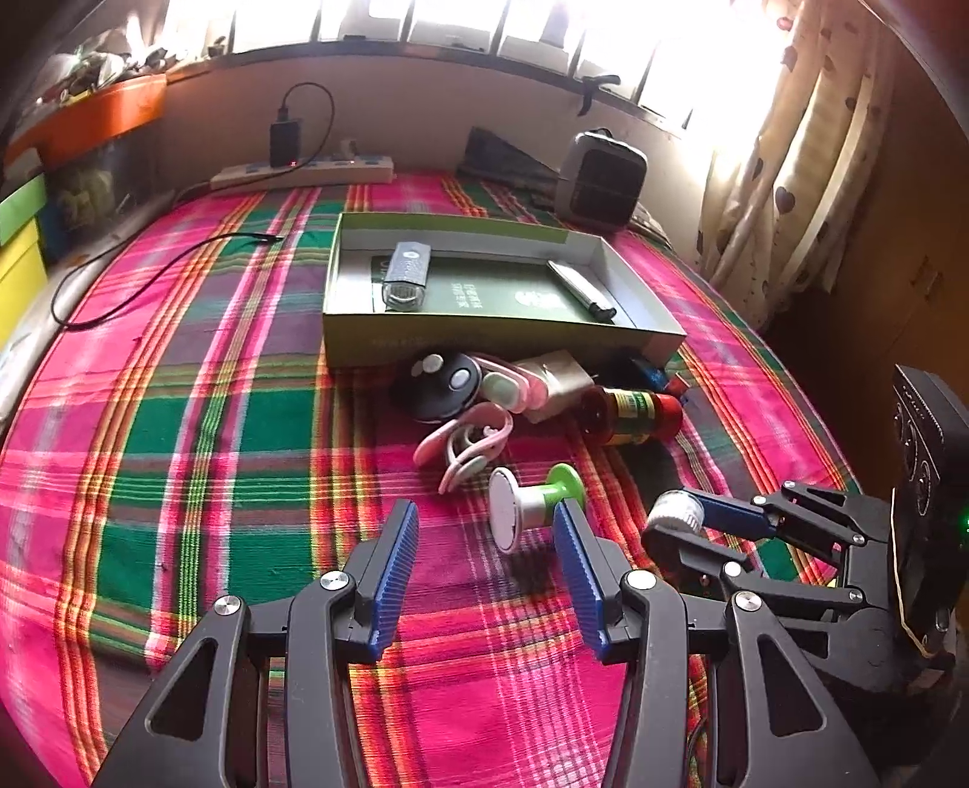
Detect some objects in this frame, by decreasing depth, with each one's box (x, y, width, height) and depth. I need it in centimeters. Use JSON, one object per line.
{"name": "black speaker", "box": [555, 132, 92, 101], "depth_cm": 39.7}
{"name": "white power strip", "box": [210, 155, 184, 39], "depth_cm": 39.1}
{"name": "black power adapter", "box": [270, 107, 31, 61], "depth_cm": 33.0}
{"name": "green cardboard box", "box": [323, 212, 362, 157], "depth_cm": 27.2}
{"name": "gray usb flash drive", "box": [382, 242, 49, 70], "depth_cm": 21.5}
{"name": "red bottle", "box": [578, 387, 105, 59], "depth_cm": 17.7}
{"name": "black round gadget", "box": [391, 350, 91, 74], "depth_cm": 17.5}

